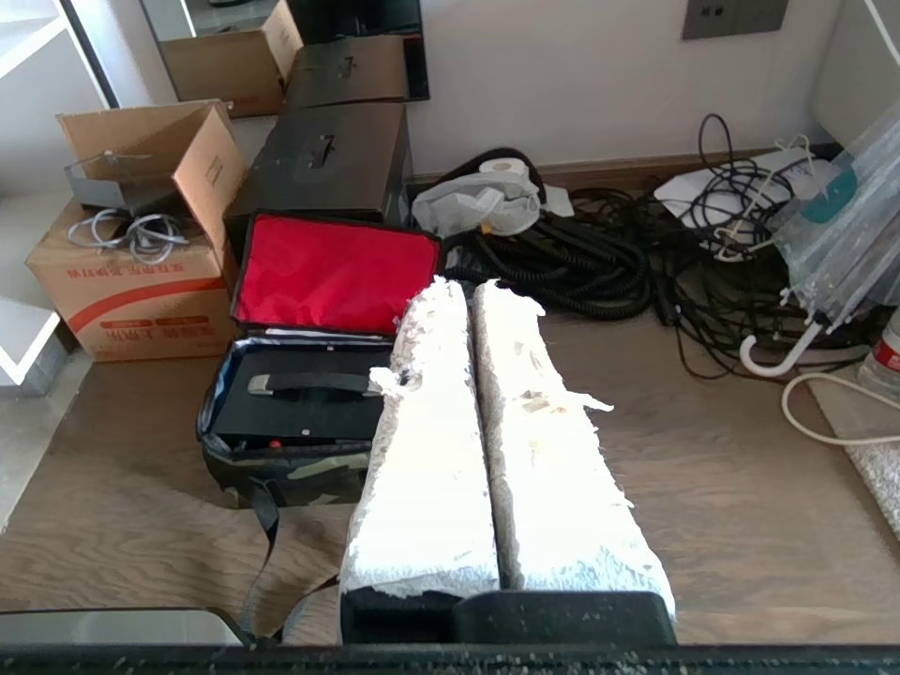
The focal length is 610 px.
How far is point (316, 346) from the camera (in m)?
0.874
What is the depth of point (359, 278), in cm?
87.5
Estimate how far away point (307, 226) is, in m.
0.921
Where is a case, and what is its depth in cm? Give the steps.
Position in the image: (336, 273)
Opposite edges: (276, 500), (350, 222)
Apparent size = sqrt((350 - 276)^2 + (500 - 222)^2) = 288 px
True size ≈ 41.3 cm
Depth = focal length * true size / apparent size = 610 * 41.3 / 288 = 87.5 cm
